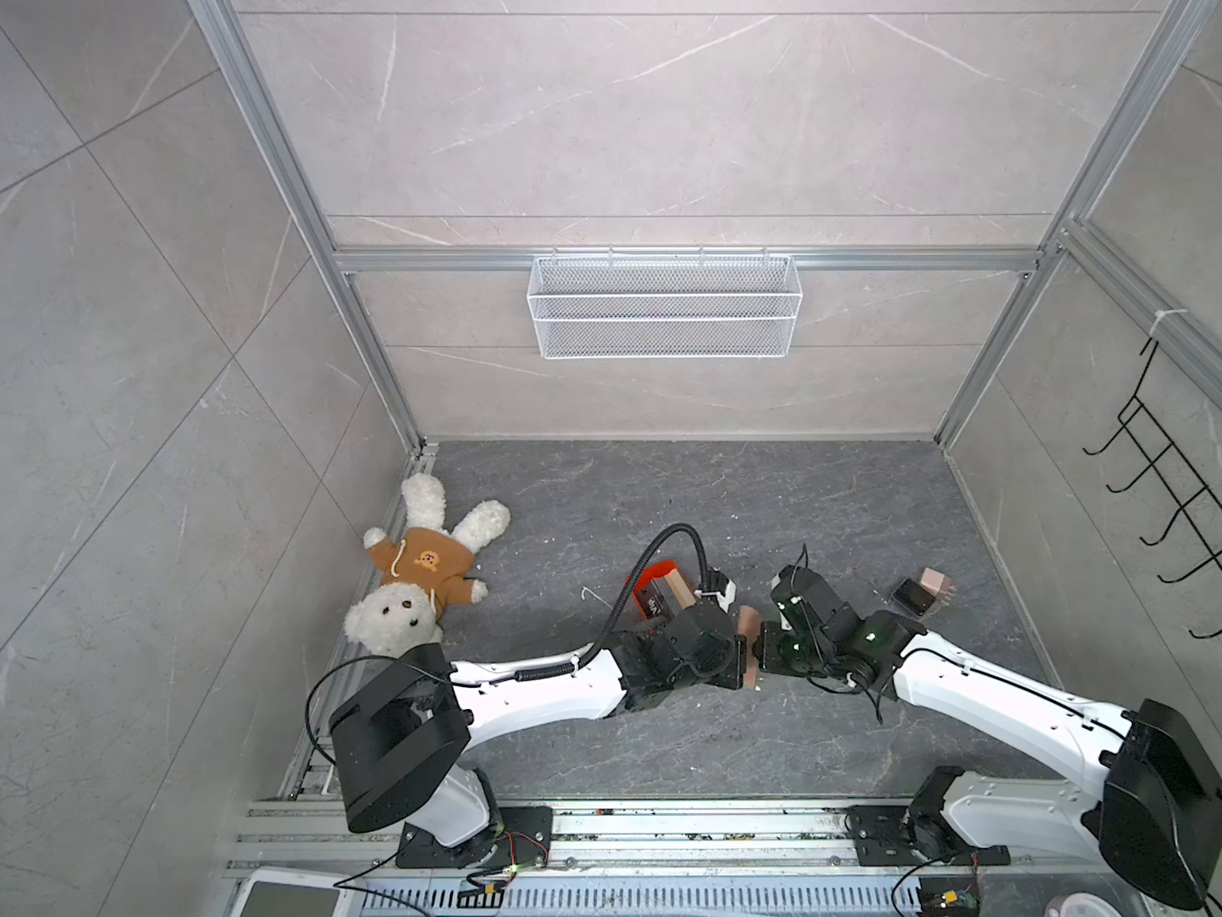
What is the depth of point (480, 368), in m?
1.118
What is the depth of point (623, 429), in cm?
125.6
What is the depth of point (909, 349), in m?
1.103
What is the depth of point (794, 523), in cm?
109.3
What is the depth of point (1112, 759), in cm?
42.4
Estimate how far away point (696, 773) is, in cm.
80.3
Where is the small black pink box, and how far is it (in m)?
(916, 597), 0.960 m
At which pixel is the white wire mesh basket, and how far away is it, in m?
(744, 324), 1.005 m
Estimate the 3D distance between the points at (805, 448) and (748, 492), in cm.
18.1
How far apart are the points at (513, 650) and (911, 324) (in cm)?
94.0
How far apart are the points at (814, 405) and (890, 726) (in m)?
0.643
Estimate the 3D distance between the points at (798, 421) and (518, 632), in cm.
73.4
